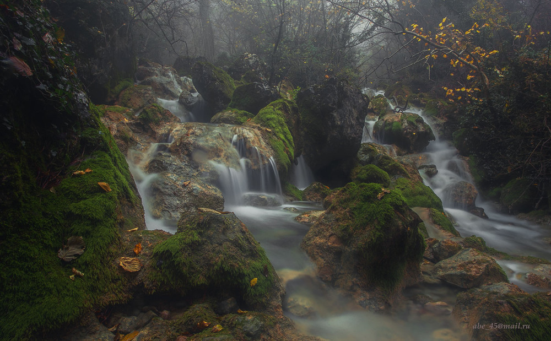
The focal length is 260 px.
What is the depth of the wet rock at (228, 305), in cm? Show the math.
Edge pixels: (216, 311), (237, 303)
Actual size ≈ 23.0 cm
Size in the image = √((237 − 216)² + (311 − 303)²) = 22 px
Depth = focal length × actual size ÷ size in the image = 260 × 23.0 ÷ 22 = 271.8 cm
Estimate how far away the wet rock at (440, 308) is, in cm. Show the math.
Edge pixels: (424, 308), (452, 308)
Actual size ≈ 36.8 cm
Size in the image = 452 − 424 = 28 px
Depth = focal length × actual size ÷ size in the image = 260 × 36.8 ÷ 28 = 341.7 cm
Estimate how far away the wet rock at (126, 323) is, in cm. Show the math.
Edge pixels: (118, 325), (136, 325)
Actual size ≈ 16.1 cm
Size in the image = 136 − 118 = 18 px
Depth = focal length × actual size ÷ size in the image = 260 × 16.1 ÷ 18 = 232.6 cm
